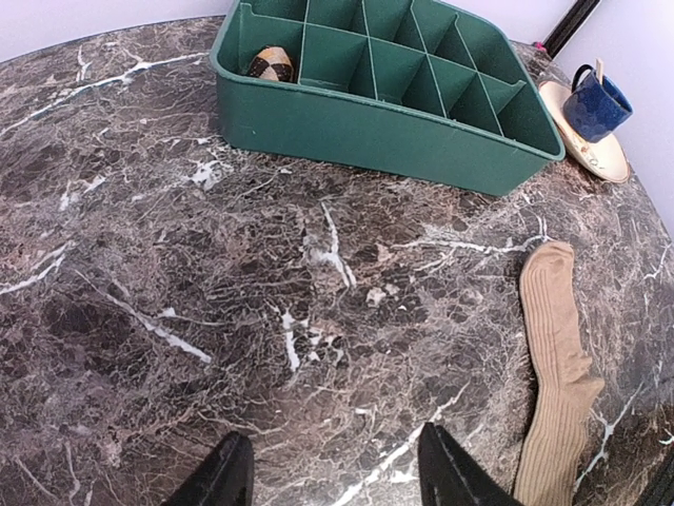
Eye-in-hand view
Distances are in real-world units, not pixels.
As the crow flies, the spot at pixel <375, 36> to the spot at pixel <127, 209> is 13in.
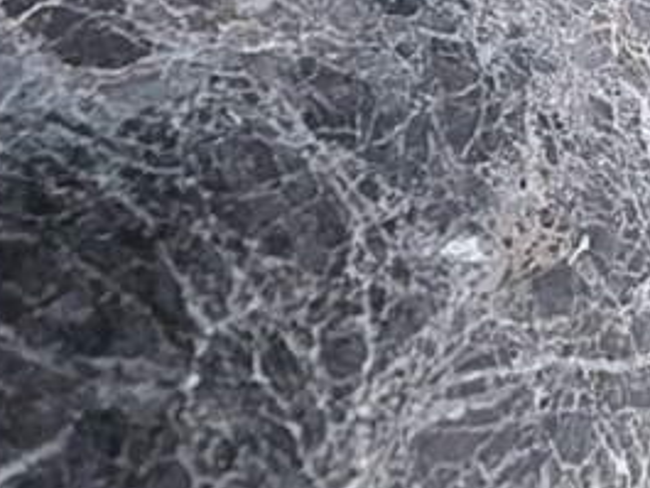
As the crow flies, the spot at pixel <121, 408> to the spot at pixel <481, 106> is 3in.
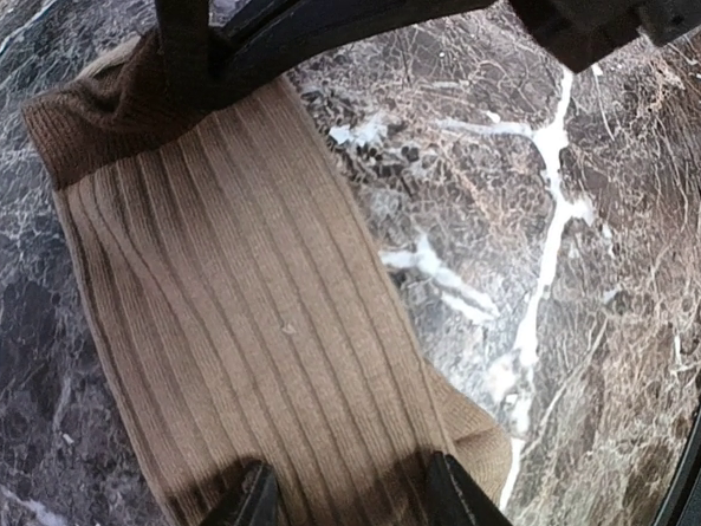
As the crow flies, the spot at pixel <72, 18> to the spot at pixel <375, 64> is 5in.
